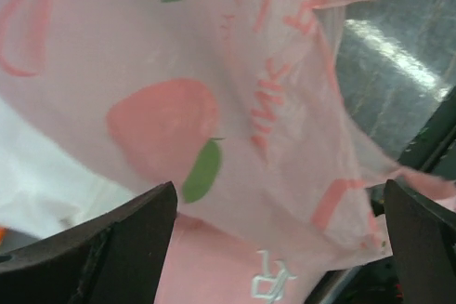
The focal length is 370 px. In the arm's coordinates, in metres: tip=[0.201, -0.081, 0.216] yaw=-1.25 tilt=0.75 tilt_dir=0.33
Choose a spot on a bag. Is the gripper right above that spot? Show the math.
Bag: at (162, 46)
Going straight down, the gripper lands at: (285, 137)
Offset right in the image: about -0.071 m
Offset up in the image: about 0.069 m
Image right, in the arm's axes = (cos(yaw), sin(yaw)) = (cos(-1.25), sin(-1.25)) = (0.315, -0.949)
Image up, in the arm's axes = (-sin(yaw), cos(yaw)) = (0.949, 0.315)
Move = offset right * image right + offset up * image up = -0.071 * (0.315, -0.949) + 0.069 * (0.949, 0.315) = (0.043, 0.089) m
Goal = tip + move = (0.201, -0.081) + (0.043, 0.089) = (0.244, 0.008) m
Length of the move = sqrt(0.043^2 + 0.089^2) = 0.099 m
Lined up (within 0.02 m)? 0.099 >= 0.02, so no
